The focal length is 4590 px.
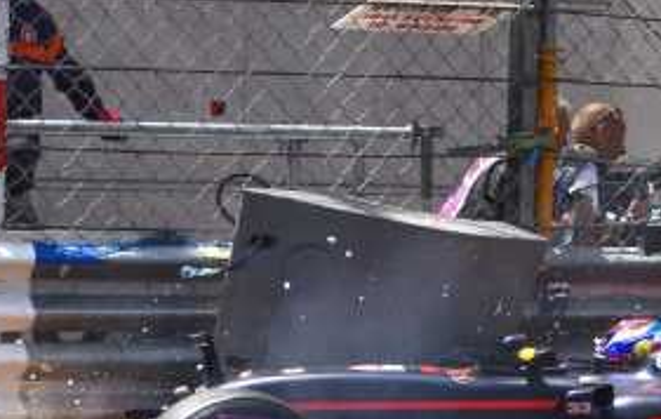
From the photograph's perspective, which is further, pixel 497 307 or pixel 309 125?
pixel 309 125

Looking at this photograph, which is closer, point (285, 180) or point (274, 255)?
point (274, 255)

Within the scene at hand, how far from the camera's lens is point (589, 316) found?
600 inches

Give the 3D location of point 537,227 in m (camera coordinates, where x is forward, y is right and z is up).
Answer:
(15.37, 0.69, -0.06)

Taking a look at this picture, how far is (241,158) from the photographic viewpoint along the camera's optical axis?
1792cm

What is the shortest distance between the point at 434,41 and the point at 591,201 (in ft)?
6.86

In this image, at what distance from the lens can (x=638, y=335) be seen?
45.2ft

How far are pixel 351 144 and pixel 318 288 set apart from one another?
16.8 ft

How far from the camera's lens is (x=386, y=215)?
45.3 feet

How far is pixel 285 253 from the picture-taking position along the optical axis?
13913 mm

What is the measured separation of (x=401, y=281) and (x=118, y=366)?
1294mm

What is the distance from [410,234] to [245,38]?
5041mm

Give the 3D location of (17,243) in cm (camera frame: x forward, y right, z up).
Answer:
(1469, -100, -11)

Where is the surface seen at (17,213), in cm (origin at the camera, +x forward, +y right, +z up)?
(1635, -112, -1)

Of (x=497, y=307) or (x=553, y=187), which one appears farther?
(x=553, y=187)

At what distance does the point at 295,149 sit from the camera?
58.2ft

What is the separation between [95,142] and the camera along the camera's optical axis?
734 inches

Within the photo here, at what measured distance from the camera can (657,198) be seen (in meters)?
18.2

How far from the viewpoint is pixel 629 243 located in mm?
16152

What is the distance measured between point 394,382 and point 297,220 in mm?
966

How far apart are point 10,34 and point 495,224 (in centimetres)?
221
